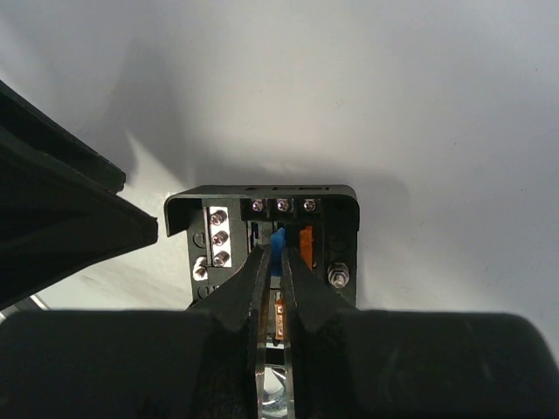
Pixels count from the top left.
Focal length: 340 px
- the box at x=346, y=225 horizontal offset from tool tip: Right: 1.3 inches.
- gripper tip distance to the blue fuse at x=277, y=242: 0.5 inches.
